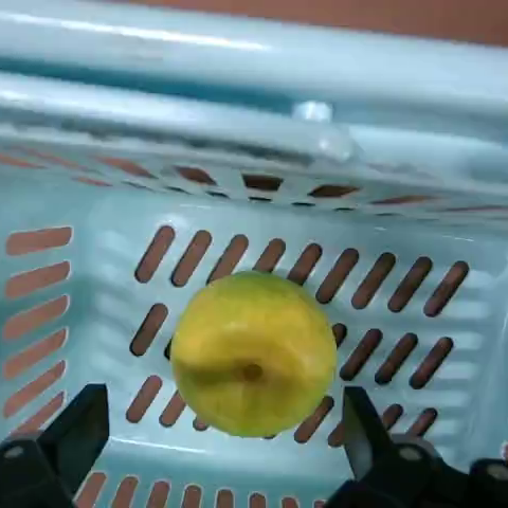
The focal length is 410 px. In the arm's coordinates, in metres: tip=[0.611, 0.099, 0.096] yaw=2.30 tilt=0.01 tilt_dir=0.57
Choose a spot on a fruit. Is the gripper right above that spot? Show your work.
Fruit: pixel (253, 355)
Where the gripper would land: (231, 366)
Gap right in the image ≈ 0.010 m
Gap up in the image ≈ 0.005 m
Image right, in the arm's axes = (cos(yaw), sin(yaw)) = (cos(2.30), sin(2.30)) = (-0.666, 0.746)
Image up, in the arm's axes = (-sin(yaw), cos(yaw)) = (-0.746, -0.666)
Move = gap right × image right + gap up × image up = 0.010 × (-0.666, 0.746) + 0.005 × (-0.746, -0.666) = (-0.010, 0.004) m
New position = tip + move = (0.611, 0.099) + (-0.010, 0.004) = (0.601, 0.103) m
Distance to move = √((-0.010)² + 0.004²) = 0.011 m
Lined up (within 0.02 m)? 0.011 < 0.02, so yes
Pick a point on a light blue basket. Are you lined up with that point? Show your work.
Light blue basket: pixel (93, 140)
Where the gripper would land: (231, 366)
Gap right in the image ≈ -0.020 m
Gap up in the image ≈ 0.083 m
Image right, in the arm's axes = (cos(yaw), sin(yaw)) = (cos(2.30), sin(2.30)) = (-0.666, 0.746)
Image up, in the arm's axes = (-sin(yaw), cos(yaw)) = (-0.746, -0.666)
Move = gap right × image right + gap up × image up = -0.020 × (-0.666, 0.746) + 0.083 × (-0.746, -0.666) = (-0.049, -0.070) m
New position = tip + move = (0.611, 0.099) + (-0.049, -0.070) = (0.562, 0.029) m
Distance to move = √((-0.049)² + (-0.070)²) = 0.085 m
Lined up (within 0.02 m)? 0.085 ≥ 0.02, so no
